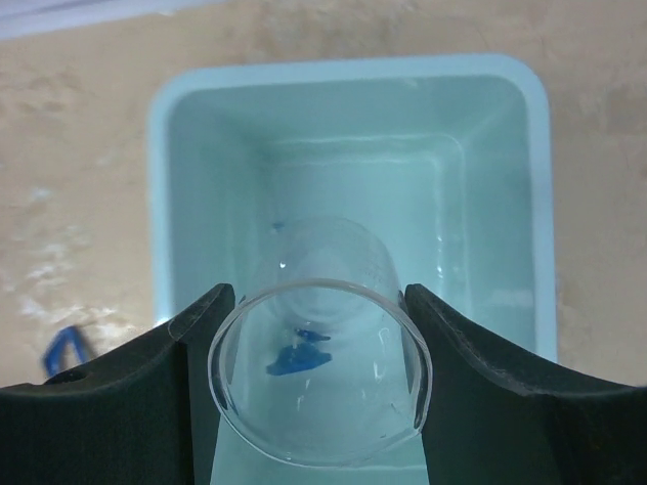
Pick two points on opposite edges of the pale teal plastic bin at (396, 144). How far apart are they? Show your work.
Actual size ≈ 21.6 cm
Opposite edges: (152, 217), (552, 205)
Size in the image = √((552 − 152)² + (217 − 205)²) = 400 px
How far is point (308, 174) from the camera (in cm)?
37.7
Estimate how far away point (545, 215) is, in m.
0.240
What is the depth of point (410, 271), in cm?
37.5
